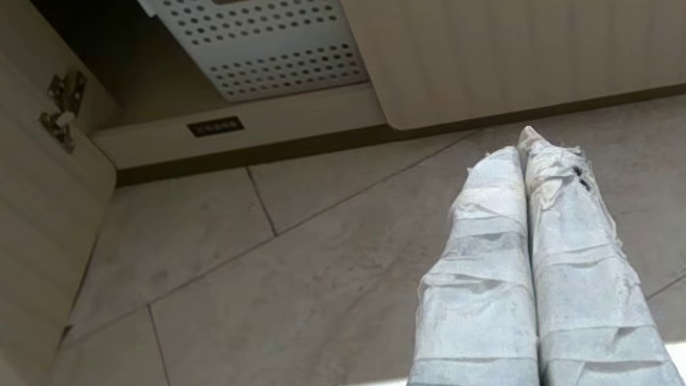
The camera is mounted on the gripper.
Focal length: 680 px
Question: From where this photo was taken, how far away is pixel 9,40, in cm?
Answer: 85.2

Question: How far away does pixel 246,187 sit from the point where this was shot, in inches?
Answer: 38.7

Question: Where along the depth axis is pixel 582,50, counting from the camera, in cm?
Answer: 75.8

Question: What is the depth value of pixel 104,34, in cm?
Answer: 116.2

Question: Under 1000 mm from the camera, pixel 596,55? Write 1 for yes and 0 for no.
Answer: 1

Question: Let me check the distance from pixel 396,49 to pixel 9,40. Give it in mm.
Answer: 446

